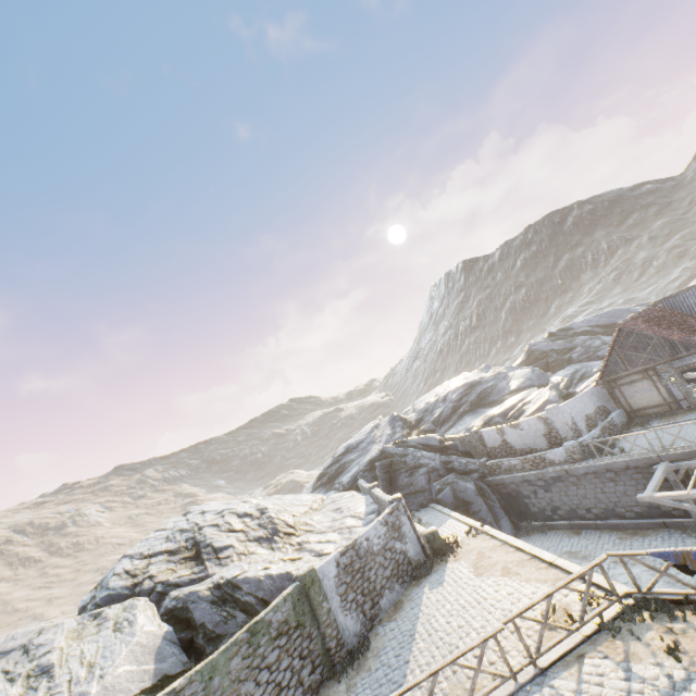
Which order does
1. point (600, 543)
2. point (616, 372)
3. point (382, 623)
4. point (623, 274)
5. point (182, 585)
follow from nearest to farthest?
point (382, 623) < point (182, 585) < point (600, 543) < point (616, 372) < point (623, 274)

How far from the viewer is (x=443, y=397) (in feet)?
126

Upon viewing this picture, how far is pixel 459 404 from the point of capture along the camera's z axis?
36.0 m

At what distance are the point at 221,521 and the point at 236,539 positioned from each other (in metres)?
2.53

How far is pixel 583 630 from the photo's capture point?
898 centimetres

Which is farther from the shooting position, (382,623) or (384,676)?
(382,623)

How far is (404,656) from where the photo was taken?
36.4 ft

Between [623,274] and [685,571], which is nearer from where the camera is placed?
[685,571]

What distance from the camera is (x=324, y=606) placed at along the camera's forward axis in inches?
491

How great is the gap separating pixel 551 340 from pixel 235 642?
42.6m

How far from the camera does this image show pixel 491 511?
2288cm

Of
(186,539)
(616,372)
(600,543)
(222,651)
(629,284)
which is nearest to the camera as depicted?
(222,651)

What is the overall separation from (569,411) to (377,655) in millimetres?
17013

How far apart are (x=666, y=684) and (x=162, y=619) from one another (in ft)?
52.7

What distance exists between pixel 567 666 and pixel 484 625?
2882mm

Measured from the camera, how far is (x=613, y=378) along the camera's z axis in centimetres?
2230

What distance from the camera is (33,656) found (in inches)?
444

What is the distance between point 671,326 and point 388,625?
22.3m

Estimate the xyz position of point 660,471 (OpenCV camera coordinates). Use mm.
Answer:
(13729, 5420, 15281)

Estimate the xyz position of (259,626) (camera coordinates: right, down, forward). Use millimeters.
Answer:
(-2827, 8899, 11102)

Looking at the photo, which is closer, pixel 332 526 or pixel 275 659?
pixel 275 659

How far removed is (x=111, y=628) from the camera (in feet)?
40.3

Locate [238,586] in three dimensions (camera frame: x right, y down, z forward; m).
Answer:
(-4.35, 9.49, 13.84)
